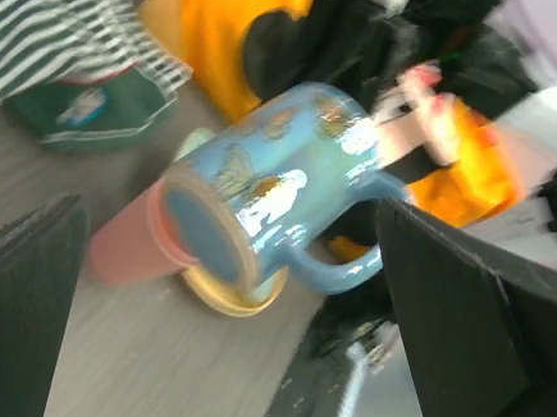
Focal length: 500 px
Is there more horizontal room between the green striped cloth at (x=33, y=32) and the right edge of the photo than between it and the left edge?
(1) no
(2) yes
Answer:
2
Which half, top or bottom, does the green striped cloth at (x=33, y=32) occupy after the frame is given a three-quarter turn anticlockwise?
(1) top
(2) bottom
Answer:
1
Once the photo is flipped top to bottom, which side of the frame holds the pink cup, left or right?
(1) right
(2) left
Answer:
2
